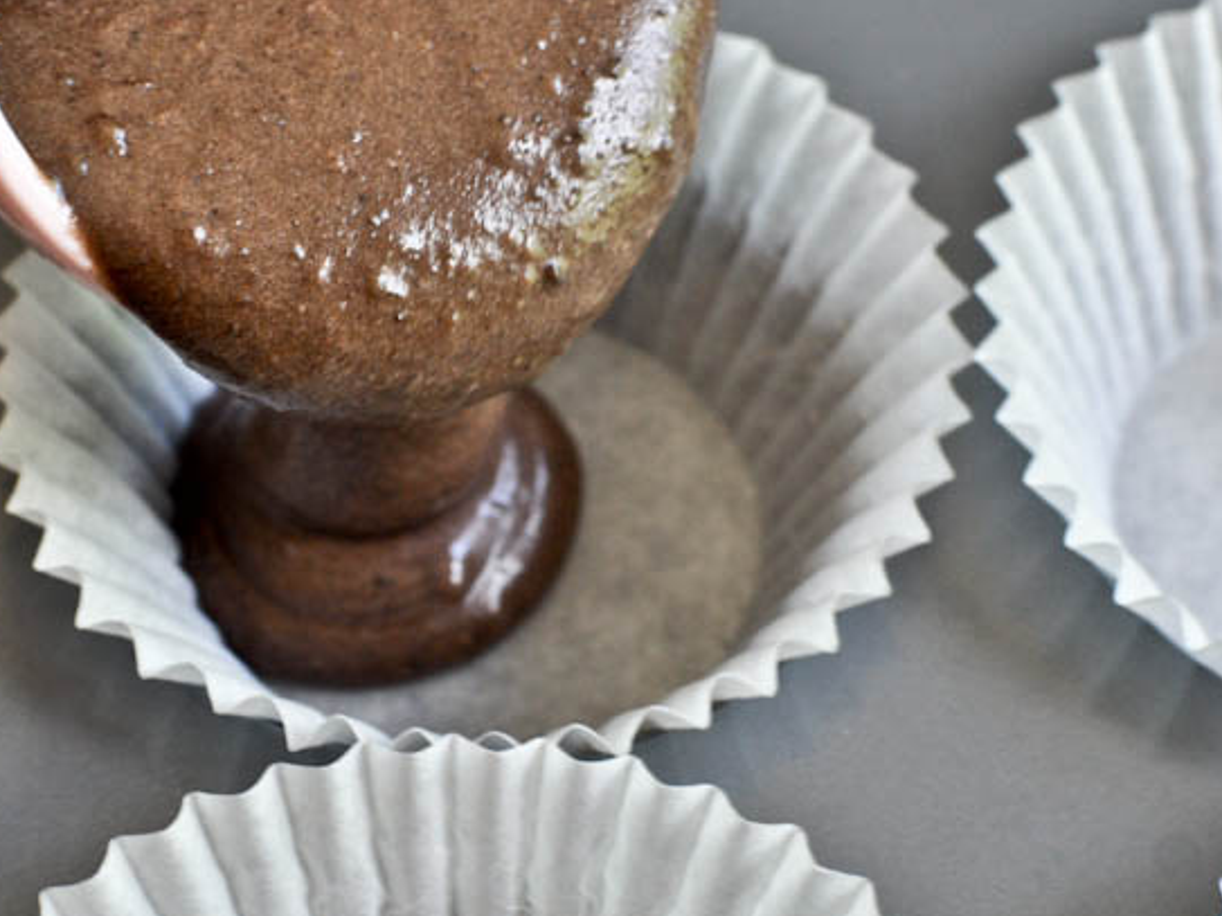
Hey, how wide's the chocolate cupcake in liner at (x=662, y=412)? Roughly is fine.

7 cm

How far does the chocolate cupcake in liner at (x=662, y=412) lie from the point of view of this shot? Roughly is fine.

23 cm

